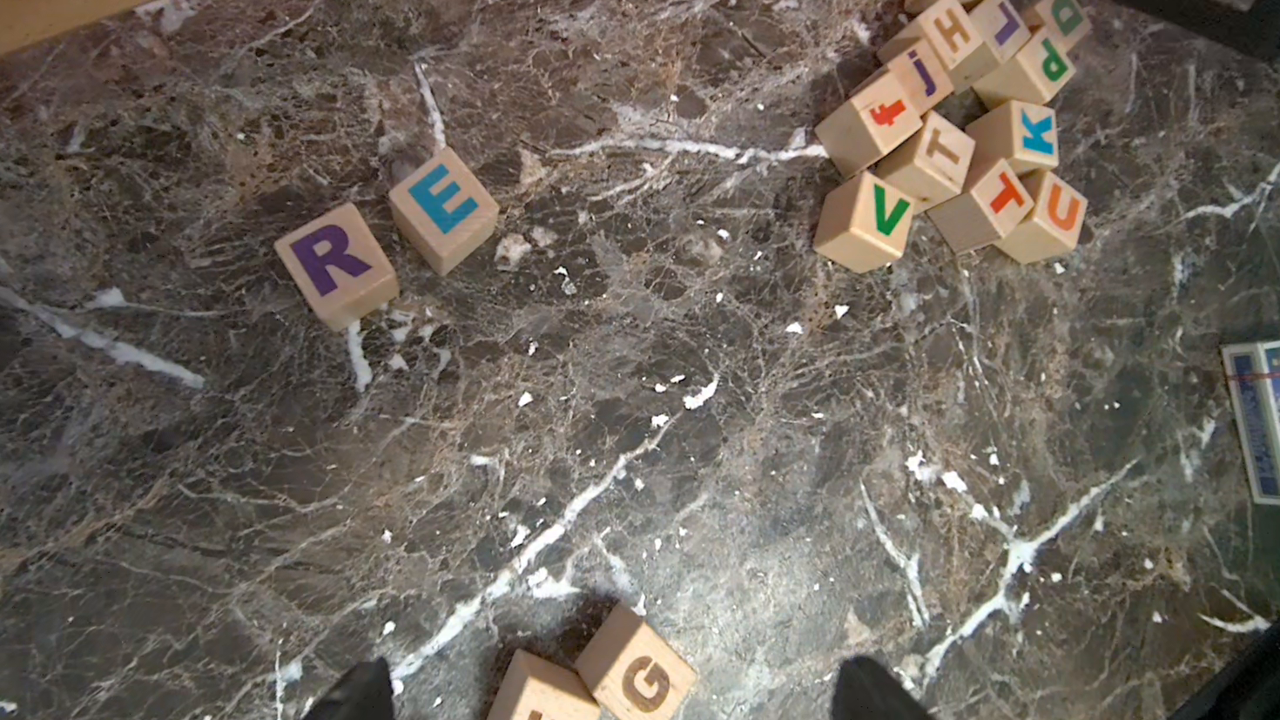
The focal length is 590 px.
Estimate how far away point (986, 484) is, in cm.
30.2
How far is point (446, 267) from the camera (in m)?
0.227
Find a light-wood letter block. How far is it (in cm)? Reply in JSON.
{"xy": [333, 254], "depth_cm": 20.2}
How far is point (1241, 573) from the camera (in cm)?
34.3
